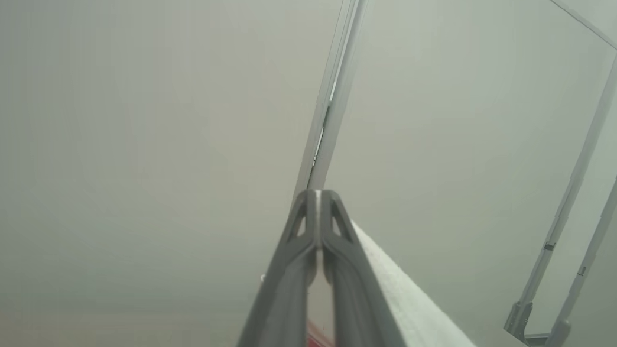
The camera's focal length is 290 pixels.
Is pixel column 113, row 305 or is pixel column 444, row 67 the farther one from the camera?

pixel column 444, row 67

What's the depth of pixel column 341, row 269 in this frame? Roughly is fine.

about 3 in

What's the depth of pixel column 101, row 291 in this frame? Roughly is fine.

about 24 in

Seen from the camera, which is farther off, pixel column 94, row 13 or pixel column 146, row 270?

pixel column 146, row 270

